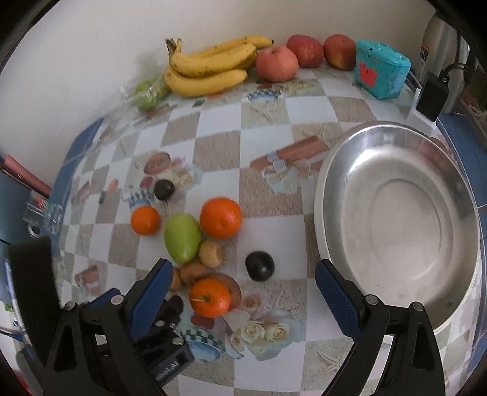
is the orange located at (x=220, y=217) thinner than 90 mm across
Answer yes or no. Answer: Yes
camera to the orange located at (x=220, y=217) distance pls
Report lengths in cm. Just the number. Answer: 16.2
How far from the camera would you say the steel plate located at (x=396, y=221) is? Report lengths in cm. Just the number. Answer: 14.5
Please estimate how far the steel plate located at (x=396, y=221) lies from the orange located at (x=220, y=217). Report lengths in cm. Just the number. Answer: 18.0
